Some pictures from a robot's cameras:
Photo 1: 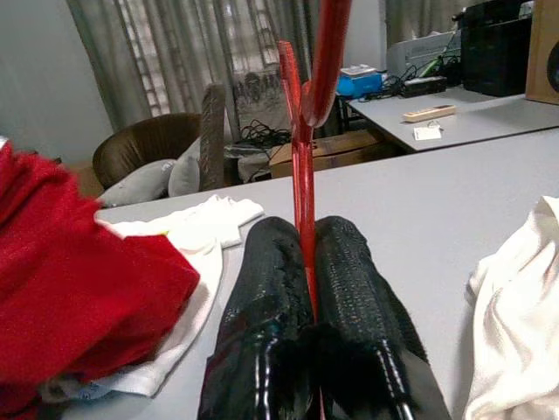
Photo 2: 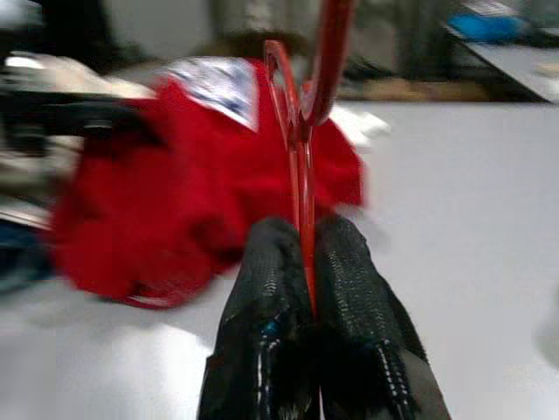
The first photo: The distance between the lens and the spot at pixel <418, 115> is 33.2 in.
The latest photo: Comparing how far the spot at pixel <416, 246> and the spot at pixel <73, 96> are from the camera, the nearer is the spot at pixel <73, 96>.
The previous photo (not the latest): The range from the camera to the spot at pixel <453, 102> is 37.7 in.
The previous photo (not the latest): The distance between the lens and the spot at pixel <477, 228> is 15.0 in.
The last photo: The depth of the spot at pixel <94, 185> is 11.5 in.
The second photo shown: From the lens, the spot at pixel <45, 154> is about 11.6 in away.
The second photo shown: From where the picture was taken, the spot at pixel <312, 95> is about 2.6 in away.
